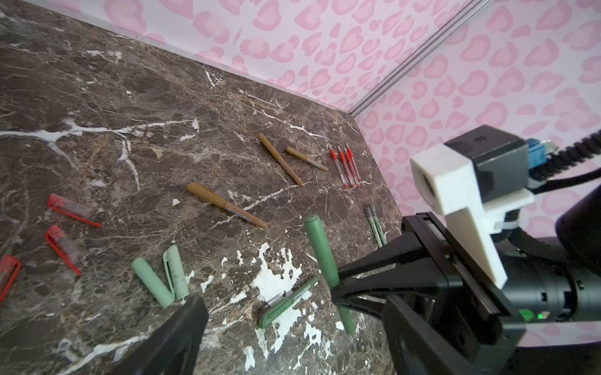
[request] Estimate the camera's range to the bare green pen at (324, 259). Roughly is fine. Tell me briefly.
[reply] Around 165 millimetres.
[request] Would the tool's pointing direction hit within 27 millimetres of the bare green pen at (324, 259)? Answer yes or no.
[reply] No.
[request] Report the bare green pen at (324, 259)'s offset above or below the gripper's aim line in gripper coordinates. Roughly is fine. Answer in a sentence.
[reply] The gripper should go 34 millimetres down.
